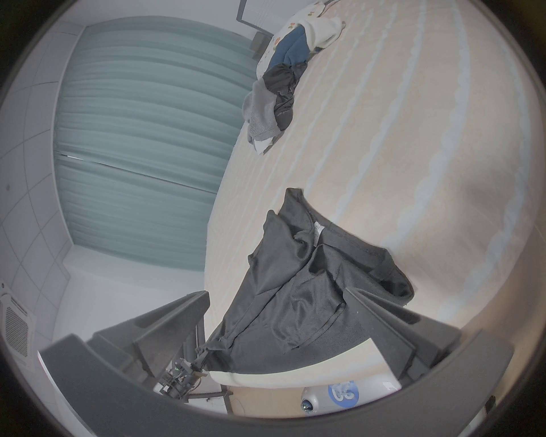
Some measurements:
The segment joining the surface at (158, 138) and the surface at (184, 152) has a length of 313 millimeters.
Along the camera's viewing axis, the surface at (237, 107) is 1237 millimeters out.
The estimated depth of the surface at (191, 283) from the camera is 2213 millimeters.
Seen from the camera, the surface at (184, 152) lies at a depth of 1328 millimeters.
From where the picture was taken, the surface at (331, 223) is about 181 millimeters away.
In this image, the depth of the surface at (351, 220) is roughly 155 millimeters.
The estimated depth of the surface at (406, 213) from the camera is 102 millimeters.
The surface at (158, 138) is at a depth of 1151 millimeters.
